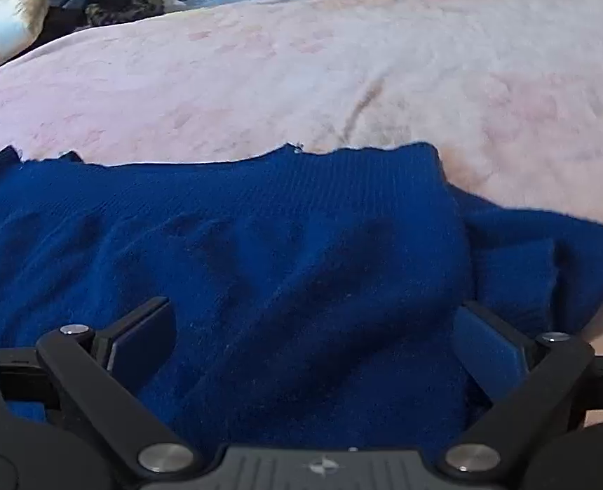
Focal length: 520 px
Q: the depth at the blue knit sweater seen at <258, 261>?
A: 21.4 cm
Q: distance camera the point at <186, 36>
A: 58.8 cm
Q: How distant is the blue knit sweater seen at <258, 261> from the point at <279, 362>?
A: 6.4 cm
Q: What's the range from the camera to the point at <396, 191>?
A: 23.1 cm
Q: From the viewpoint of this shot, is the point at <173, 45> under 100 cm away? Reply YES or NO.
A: YES
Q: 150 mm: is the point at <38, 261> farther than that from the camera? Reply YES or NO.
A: YES
